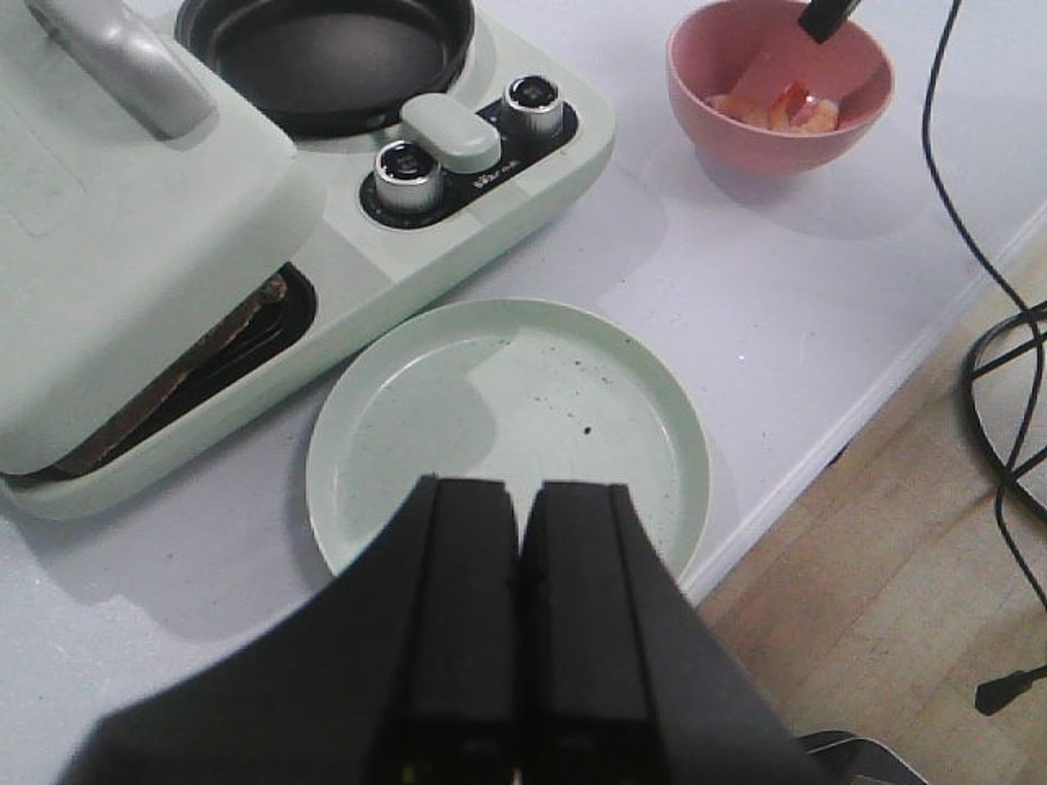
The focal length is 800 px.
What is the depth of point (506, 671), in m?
0.076
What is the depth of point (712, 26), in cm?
51.3
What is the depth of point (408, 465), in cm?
38.0
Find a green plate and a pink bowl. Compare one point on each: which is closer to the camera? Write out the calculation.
Green plate: pixel (521, 393), depth ≈ 40.5 cm
Pink bowl: pixel (743, 48), depth ≈ 53.0 cm
Comparison: 40.5 < 53.0
Answer: green plate
